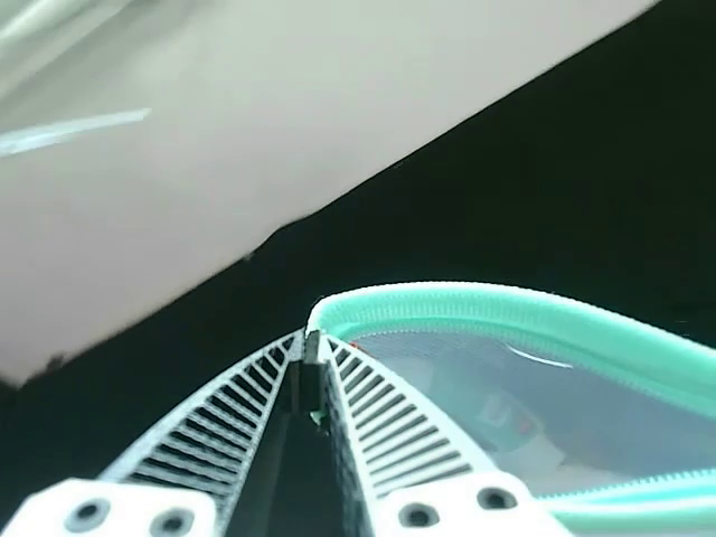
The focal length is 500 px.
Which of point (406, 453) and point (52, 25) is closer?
point (406, 453)

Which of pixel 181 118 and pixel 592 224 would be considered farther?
pixel 181 118

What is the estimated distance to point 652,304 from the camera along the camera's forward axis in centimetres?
28.3

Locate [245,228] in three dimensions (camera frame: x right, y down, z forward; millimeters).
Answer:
(-96, -34, 432)

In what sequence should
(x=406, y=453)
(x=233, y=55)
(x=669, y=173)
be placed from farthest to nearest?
(x=233, y=55)
(x=669, y=173)
(x=406, y=453)

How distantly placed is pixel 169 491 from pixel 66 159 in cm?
47.3

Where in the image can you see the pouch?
(503,324)

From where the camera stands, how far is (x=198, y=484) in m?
0.08

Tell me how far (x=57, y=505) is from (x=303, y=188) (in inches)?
14.40

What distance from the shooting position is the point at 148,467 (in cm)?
8.4

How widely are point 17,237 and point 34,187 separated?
75 mm

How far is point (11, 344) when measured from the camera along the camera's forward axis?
488 mm

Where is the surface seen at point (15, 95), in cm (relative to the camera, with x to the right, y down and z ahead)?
(-27.2, -13.7, 40.1)

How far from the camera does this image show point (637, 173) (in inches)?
12.44

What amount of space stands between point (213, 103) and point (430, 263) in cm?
26.1

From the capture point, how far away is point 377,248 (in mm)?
372

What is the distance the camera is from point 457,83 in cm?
40.0

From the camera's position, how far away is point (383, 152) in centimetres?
40.2
